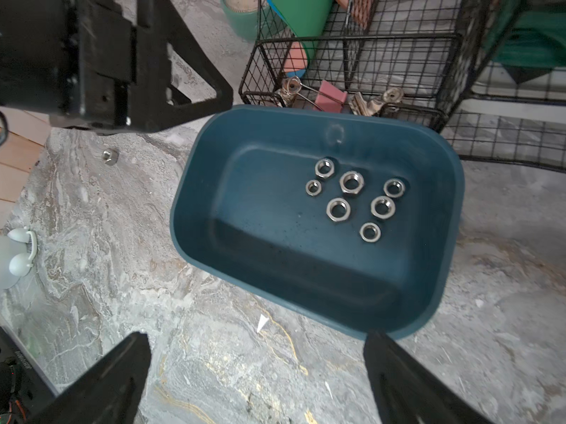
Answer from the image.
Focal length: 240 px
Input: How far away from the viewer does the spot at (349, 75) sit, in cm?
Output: 29.4
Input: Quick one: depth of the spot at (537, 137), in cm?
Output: 23.8
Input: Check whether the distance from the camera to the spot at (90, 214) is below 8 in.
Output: no
